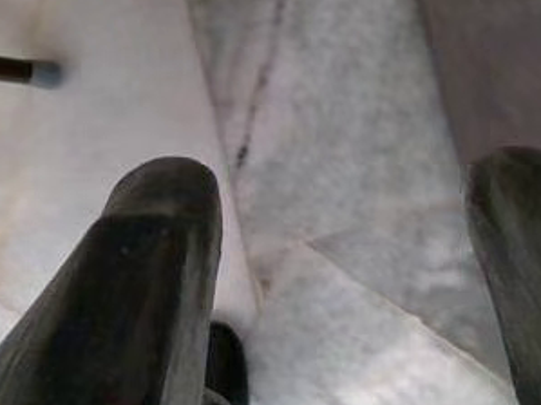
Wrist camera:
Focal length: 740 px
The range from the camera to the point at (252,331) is 67.4 cm.
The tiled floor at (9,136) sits 68.5 cm from the camera.
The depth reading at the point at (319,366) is 67.2 cm.
